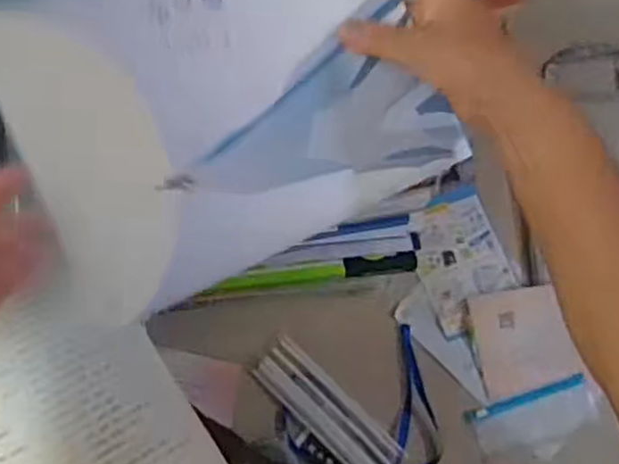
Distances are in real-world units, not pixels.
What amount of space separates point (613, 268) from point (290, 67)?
0.219 metres

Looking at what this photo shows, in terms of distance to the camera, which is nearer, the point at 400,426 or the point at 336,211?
the point at 336,211

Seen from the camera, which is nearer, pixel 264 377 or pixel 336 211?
pixel 336 211

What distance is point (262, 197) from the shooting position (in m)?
0.432

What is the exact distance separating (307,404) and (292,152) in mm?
516

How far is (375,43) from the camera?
464mm

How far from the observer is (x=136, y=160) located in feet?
1.218

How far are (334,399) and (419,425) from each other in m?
0.107

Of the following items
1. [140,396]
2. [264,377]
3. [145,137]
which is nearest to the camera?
[145,137]

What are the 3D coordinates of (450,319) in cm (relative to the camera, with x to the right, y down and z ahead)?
(17.4, 10.9, 94.5)

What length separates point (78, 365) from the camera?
17.03 inches

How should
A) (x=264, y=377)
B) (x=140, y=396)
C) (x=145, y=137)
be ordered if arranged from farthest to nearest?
(x=264, y=377) > (x=140, y=396) > (x=145, y=137)

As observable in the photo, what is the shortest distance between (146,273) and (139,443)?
126 mm

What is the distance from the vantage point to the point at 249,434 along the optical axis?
2.830 feet

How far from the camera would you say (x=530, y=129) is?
1.388 feet

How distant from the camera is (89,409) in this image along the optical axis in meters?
0.433

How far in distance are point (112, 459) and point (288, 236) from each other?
18.3 cm

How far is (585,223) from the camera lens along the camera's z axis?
408 mm

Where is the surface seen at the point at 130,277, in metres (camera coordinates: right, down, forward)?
(-0.105, 0.026, 0.381)

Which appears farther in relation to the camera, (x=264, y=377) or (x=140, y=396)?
(x=264, y=377)

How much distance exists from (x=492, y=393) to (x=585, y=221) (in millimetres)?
572

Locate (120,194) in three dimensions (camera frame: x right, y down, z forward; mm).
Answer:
(-109, -21, 370)

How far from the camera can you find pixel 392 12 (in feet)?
1.547
